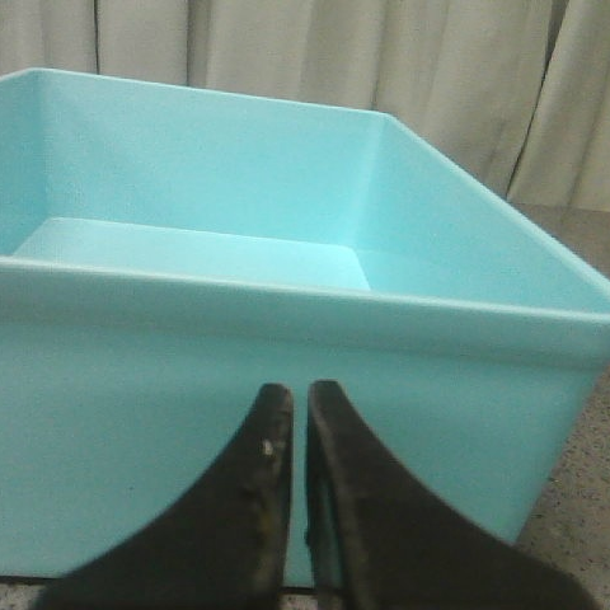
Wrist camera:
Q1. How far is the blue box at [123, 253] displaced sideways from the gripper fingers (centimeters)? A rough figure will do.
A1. left 11 centimeters

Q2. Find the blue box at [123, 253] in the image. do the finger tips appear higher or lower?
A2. lower

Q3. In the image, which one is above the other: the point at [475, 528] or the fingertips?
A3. the fingertips

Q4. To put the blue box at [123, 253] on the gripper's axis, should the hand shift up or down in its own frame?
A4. down

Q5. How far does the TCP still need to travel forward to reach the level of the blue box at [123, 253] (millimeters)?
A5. 285 millimeters

